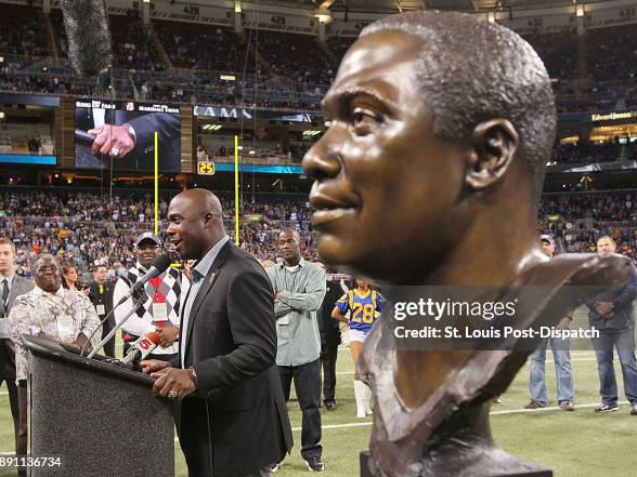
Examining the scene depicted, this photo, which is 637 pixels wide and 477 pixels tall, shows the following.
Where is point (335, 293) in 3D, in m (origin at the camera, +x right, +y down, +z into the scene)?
(0.18, 0.58, 8.11)

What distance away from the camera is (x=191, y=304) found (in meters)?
2.85

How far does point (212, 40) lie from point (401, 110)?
110 feet

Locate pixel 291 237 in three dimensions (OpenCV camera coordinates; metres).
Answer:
(-0.19, -0.01, 5.56)

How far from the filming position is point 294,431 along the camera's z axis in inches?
243

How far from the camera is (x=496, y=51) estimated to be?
1.02 metres

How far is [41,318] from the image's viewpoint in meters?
4.81

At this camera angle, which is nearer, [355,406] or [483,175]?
[483,175]

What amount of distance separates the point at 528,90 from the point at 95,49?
3584 mm

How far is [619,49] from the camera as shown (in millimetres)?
32198

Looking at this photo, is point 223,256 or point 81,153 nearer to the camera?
point 223,256

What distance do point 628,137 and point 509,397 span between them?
2855 centimetres

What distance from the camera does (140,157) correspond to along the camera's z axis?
87.2ft

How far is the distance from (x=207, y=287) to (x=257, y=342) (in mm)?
280

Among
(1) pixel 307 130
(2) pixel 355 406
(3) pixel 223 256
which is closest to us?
(3) pixel 223 256

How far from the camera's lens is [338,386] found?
28.5 ft

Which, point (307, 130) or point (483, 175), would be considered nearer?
point (483, 175)

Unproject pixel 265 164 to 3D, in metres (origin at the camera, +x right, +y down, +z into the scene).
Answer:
(-2.10, -2.94, 31.01)

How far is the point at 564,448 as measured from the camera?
5442 millimetres

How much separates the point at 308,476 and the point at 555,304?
13.6ft

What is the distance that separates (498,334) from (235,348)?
1.81 metres

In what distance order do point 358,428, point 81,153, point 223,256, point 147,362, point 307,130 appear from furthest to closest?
point 307,130 > point 81,153 > point 358,428 > point 223,256 > point 147,362

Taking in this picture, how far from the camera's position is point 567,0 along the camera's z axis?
30.9 meters
